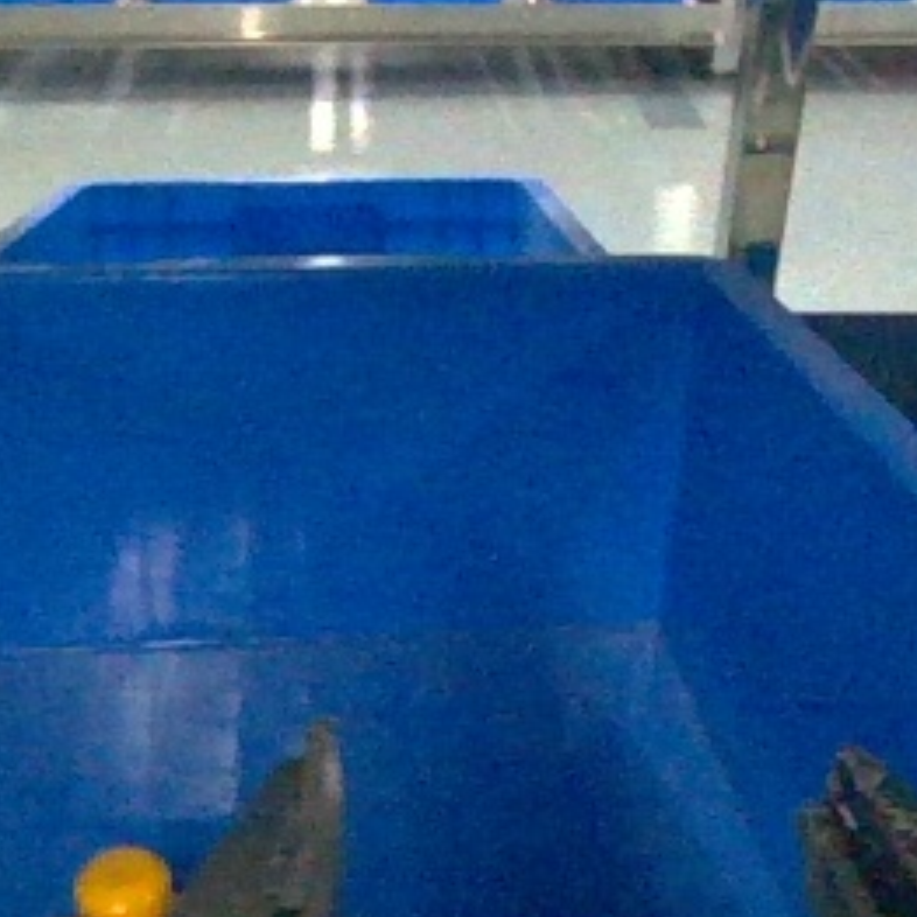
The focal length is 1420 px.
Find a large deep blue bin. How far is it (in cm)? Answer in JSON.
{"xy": [113, 222], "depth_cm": 99.0}
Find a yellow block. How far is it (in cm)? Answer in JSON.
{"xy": [120, 894], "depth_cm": 40.3}
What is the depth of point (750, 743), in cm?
51.9
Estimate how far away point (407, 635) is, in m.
0.63
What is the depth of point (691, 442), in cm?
59.1
